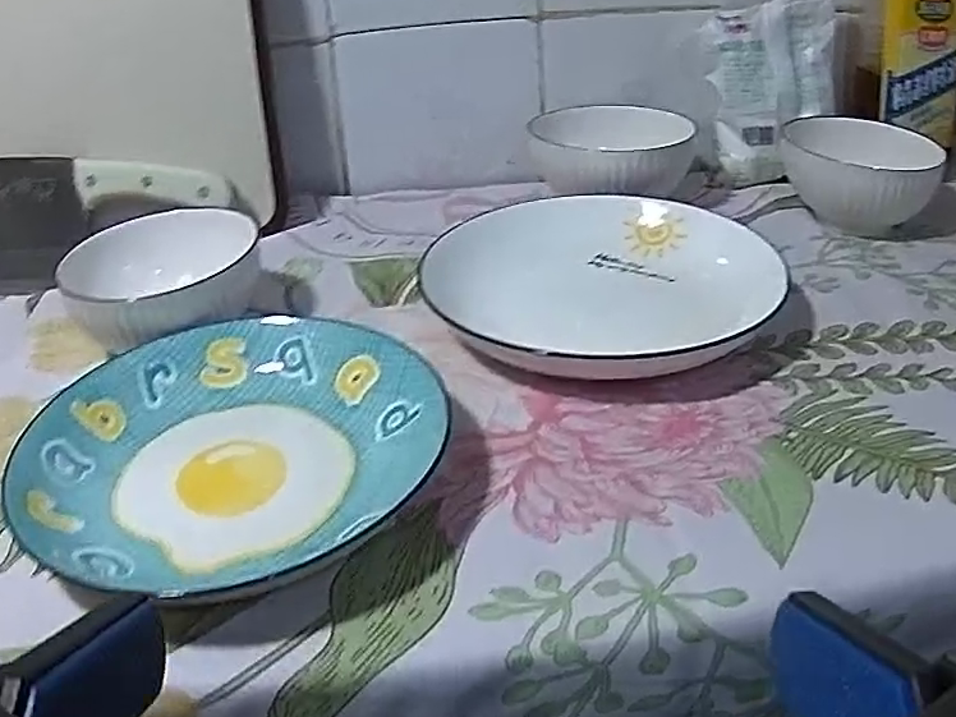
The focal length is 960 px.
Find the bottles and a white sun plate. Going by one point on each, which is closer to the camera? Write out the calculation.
Bottles: pixel (924, 13), depth ≈ 61.4 cm
White sun plate: pixel (605, 288), depth ≈ 55.1 cm
Compare the depths: 55.1 < 61.4
Closer to the camera: white sun plate
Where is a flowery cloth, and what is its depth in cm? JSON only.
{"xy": [707, 614], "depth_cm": 33.8}
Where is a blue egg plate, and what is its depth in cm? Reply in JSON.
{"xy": [228, 460], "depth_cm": 42.6}
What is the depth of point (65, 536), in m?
0.376
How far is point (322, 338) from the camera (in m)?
0.473
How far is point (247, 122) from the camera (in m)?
0.616
